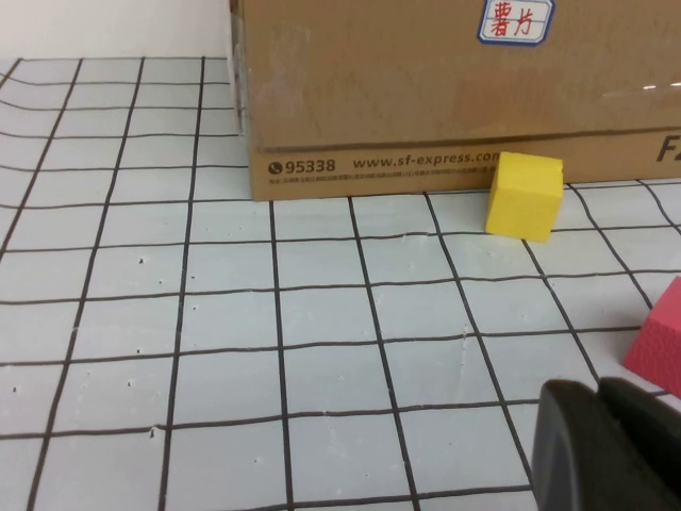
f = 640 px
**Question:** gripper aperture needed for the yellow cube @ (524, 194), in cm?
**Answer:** ~3.8cm

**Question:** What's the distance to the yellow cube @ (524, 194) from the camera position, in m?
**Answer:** ~0.354m

